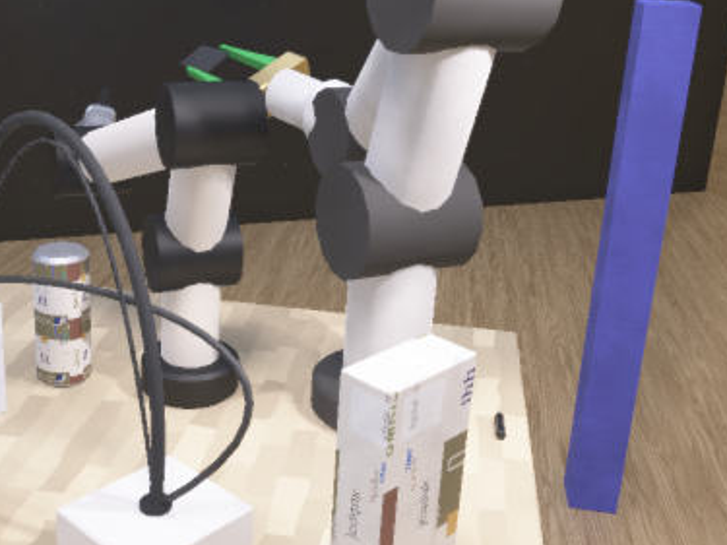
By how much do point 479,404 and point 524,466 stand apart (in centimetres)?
10.8

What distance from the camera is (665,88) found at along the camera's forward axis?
5.801ft

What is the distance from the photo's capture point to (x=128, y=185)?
977mm

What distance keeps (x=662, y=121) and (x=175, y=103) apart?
1.25 metres

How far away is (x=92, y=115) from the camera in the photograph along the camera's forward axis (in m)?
1.11

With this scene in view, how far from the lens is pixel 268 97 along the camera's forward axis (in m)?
1.15

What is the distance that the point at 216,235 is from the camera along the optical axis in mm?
854

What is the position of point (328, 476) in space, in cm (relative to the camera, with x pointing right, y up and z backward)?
(-3.0, -16.9, -81.7)

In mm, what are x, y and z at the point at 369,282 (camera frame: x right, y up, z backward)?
(5, -8, -850)

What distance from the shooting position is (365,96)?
3.072ft

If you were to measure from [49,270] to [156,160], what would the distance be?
147mm

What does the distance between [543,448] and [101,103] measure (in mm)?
1511

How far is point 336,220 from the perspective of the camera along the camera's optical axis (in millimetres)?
844

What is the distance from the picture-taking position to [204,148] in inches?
30.28

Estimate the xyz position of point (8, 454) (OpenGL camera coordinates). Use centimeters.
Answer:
(-30.1, -15.5, -80.3)

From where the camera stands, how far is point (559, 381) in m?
2.64
